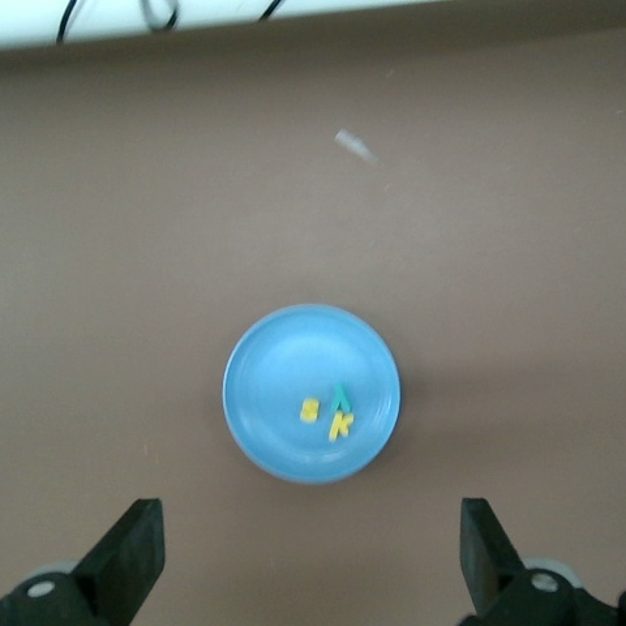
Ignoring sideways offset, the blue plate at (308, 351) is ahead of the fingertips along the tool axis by 0.413 metres.
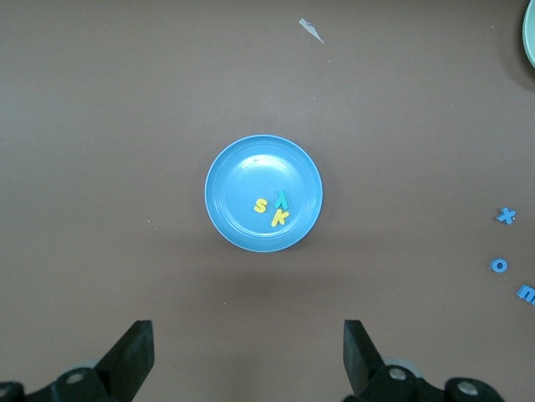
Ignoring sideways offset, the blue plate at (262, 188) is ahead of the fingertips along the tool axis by 0.401 metres.
